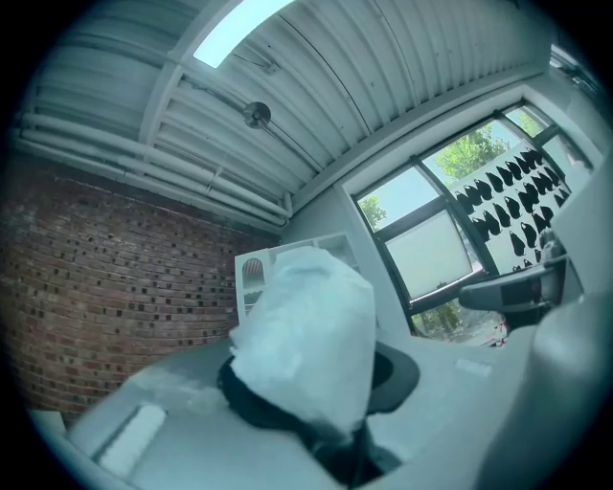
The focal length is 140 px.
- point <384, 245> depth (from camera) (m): 1.5
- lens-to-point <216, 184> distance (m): 1.1
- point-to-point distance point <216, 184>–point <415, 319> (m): 2.2
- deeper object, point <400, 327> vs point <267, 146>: point <267, 146>
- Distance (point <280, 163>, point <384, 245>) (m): 1.5
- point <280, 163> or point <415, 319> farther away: point <280, 163>
